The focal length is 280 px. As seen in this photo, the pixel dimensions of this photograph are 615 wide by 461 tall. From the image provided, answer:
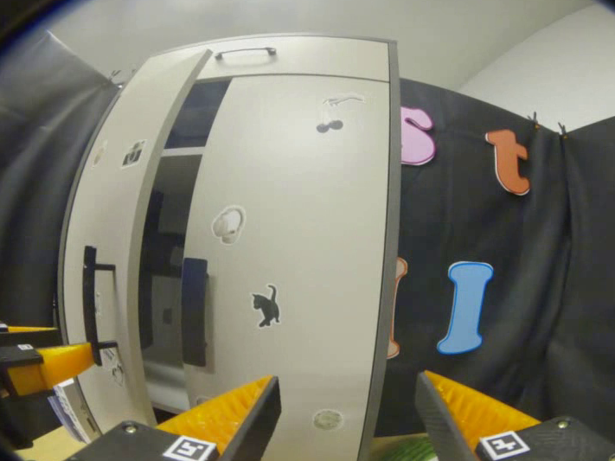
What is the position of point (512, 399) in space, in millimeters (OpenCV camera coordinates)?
(753, 700, 635)

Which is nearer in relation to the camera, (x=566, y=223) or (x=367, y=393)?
(x=367, y=393)

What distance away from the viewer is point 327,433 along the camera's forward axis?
305 millimetres

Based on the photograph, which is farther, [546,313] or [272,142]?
[546,313]

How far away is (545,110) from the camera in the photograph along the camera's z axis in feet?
2.664

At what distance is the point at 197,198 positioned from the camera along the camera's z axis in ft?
1.207

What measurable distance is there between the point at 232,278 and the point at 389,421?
79.3 centimetres

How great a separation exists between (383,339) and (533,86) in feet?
5.057

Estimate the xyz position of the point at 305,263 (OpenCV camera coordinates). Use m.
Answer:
(-0.002, 0.047, 0.346)

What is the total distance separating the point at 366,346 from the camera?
32.7 cm

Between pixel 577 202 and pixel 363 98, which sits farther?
pixel 577 202

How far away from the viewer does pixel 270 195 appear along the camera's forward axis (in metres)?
0.362

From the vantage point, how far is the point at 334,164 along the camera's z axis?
36.7 cm

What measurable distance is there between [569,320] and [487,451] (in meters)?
0.990

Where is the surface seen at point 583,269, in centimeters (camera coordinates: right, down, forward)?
(88.3, 10.7, 55.5)

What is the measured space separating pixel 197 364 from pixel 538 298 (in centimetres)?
94.6

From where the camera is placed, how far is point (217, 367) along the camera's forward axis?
0.326 meters

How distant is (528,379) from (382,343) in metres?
0.884

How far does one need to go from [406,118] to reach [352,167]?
1.792ft

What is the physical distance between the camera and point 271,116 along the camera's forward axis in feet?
1.263

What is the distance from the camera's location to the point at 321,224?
354mm
